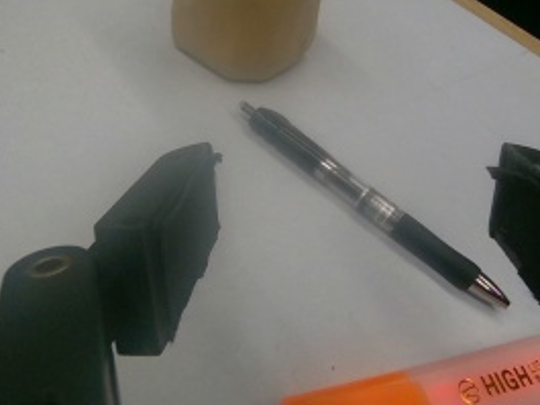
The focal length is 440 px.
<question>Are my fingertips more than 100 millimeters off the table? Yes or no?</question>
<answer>no</answer>
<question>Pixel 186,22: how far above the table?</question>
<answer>23 millimeters</answer>
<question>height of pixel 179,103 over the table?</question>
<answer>0 millimeters</answer>
